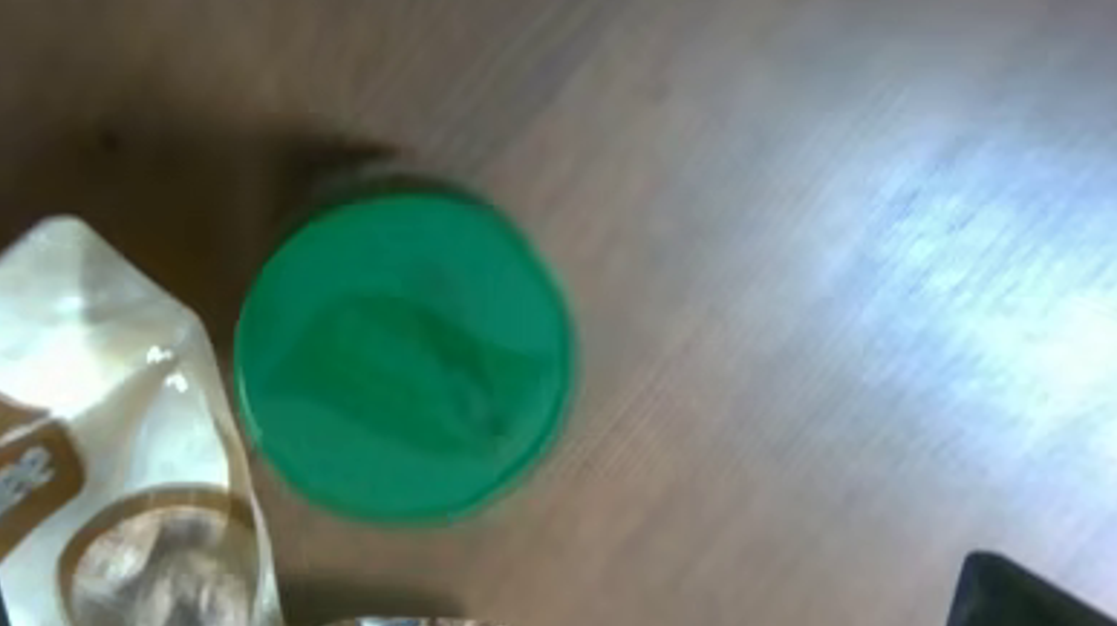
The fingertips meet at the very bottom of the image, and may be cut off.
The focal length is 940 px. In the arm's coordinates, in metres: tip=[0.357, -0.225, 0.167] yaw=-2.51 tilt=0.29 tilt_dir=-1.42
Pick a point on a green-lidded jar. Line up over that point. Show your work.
Green-lidded jar: at (408, 336)
Where the gripper would land: (425, 362)
Gap right in the picture ~ -0.004 m
Gap up in the picture ~ 0.005 m
Picture right, in the arm's axes = (cos(yaw), sin(yaw)) = (cos(-2.51), sin(-2.51)) = (-0.807, -0.590)
Picture up, in the arm's axes = (-sin(yaw), cos(yaw)) = (0.590, -0.807)
Move = gap right * picture right + gap up * picture up = -0.004 * (-0.807, -0.590) + 0.005 * (0.590, -0.807) = (0.006, -0.002) m
Goal = tip + move = (0.357, -0.225) + (0.006, -0.002) = (0.363, -0.227) m
Length of the move = sqrt(0.006**2 + (-0.002)**2) = 0.006 m
Lined up to begin with (within 0.02 m)? 0.006 < 0.02, so yes
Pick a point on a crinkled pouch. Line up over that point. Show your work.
Crinkled pouch: at (27, 445)
Where the gripper would land: (425, 362)
Gap right in the picture ~ -0.094 m
Gap up in the picture ~ -0.034 m
Picture right, in the arm's axes = (cos(yaw), sin(yaw)) = (cos(-2.51), sin(-2.51)) = (-0.807, -0.590)
Picture up, in the arm's axes = (-sin(yaw), cos(yaw)) = (0.590, -0.807)
Move = gap right * picture right + gap up * picture up = -0.094 * (-0.807, -0.590) + (-0.034) * (0.590, -0.807) = (0.056, 0.083) m
Goal = tip + move = (0.357, -0.225) + (0.056, 0.083) = (0.413, -0.142) m
Length of the move = sqrt(0.056**2 + 0.083**2) = 0.100 m
Lined up to begin with (within 0.02 m)? 0.100 >= 0.02, so no
